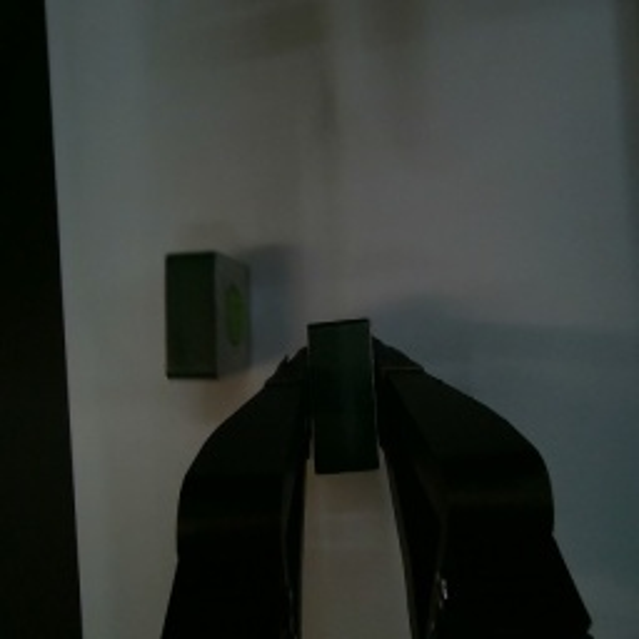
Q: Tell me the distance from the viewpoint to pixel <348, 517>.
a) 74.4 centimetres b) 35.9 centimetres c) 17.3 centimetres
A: c)
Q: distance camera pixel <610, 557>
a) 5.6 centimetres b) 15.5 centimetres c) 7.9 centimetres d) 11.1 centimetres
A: b)
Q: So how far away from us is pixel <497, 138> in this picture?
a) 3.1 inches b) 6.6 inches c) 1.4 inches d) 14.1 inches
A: b)
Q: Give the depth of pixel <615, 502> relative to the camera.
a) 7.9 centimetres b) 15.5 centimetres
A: b)
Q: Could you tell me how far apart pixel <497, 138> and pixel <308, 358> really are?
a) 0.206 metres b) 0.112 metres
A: b)
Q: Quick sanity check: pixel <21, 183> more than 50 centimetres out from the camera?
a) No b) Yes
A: a)
